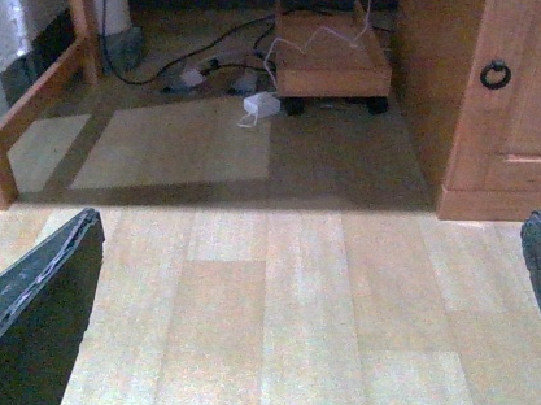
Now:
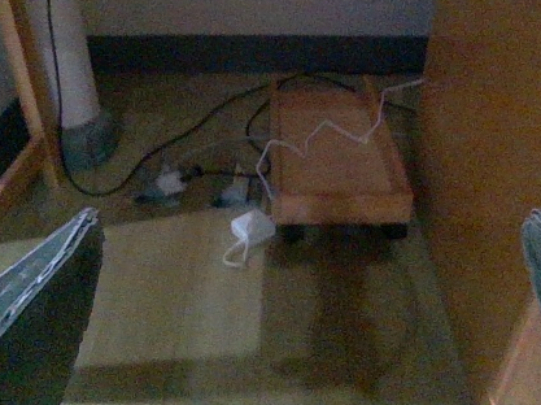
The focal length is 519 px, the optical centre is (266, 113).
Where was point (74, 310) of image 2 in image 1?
on the gripper
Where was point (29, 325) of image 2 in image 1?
on the gripper
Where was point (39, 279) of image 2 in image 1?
on the gripper
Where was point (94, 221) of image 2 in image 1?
on the gripper
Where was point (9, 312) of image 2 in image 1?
on the gripper
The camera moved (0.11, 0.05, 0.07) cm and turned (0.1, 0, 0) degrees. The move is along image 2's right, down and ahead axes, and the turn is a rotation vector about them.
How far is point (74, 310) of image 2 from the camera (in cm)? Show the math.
In image 1: it moves with the camera, so can't triangulate
Estimated depth ≈ 8.8 cm
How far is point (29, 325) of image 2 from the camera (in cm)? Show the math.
In image 1: it moves with the camera, so can't triangulate
Estimated depth ≈ 7.5 cm
